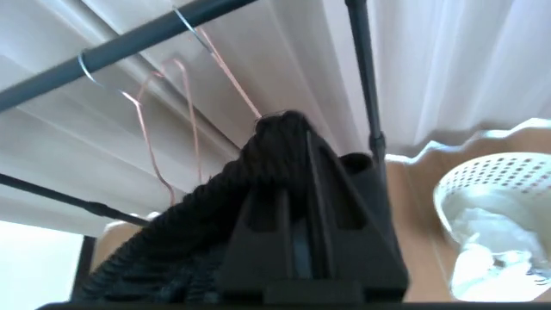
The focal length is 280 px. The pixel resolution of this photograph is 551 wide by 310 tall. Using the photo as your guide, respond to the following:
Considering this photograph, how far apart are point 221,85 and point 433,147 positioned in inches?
40.55

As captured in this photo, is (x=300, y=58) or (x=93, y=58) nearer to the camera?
(x=93, y=58)

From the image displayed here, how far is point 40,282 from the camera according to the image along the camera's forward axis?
1472 millimetres

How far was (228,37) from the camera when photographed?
0.603 meters

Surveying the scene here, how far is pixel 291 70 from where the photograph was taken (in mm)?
736

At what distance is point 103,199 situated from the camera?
1306 mm

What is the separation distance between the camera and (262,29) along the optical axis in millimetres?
605

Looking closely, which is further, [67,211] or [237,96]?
[67,211]

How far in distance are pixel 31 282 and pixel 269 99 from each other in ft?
5.346

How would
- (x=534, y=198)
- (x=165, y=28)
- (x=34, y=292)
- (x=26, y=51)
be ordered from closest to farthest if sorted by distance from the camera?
(x=165, y=28) → (x=26, y=51) → (x=534, y=198) → (x=34, y=292)

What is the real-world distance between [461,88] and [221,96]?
750 mm

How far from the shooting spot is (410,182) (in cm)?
127.9

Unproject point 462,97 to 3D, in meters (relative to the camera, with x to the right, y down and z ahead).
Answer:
(0.630, -0.194, 0.929)

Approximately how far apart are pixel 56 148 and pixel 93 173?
0.202 m

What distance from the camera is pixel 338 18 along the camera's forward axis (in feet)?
1.971

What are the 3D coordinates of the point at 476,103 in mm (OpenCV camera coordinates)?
(692, -178, 950)

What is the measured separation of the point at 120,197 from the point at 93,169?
1.023ft

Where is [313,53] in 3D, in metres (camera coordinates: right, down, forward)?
(0.096, -0.251, 0.688)

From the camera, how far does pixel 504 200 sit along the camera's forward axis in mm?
1087

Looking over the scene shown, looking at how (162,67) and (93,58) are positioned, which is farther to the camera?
(162,67)

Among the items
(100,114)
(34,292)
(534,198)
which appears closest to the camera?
(100,114)

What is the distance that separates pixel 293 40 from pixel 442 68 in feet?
1.504

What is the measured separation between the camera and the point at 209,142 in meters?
0.948
